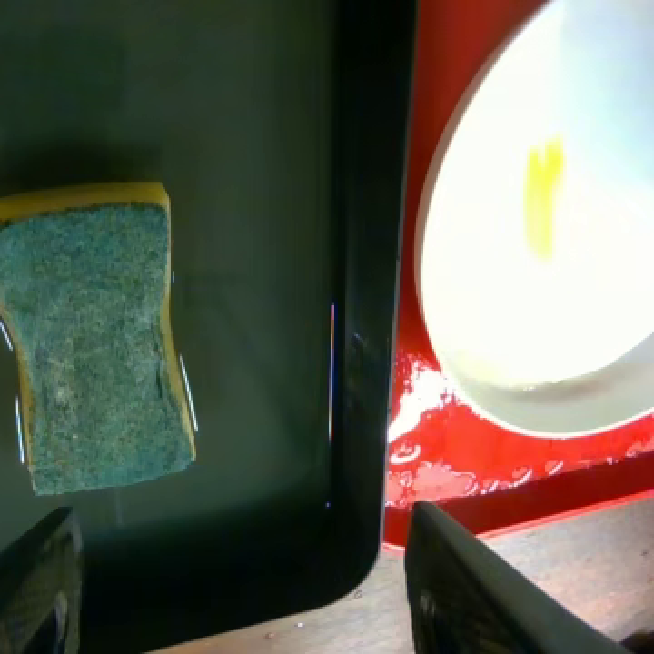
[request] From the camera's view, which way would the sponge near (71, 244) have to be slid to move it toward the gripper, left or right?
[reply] right
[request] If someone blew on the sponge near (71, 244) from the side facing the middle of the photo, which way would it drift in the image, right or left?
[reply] left
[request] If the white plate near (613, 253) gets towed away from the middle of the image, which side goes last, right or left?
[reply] left
